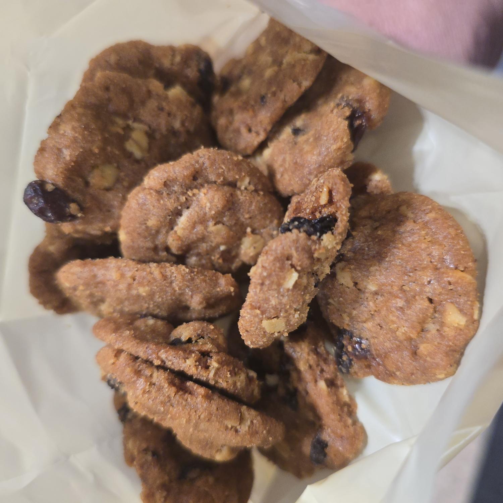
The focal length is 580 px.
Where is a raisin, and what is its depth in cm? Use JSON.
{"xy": [310, 225], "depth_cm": 12.6}
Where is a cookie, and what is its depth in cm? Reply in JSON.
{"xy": [402, 291], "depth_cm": 14.8}
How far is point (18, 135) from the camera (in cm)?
18.3
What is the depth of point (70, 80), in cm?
18.8
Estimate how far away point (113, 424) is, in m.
0.177
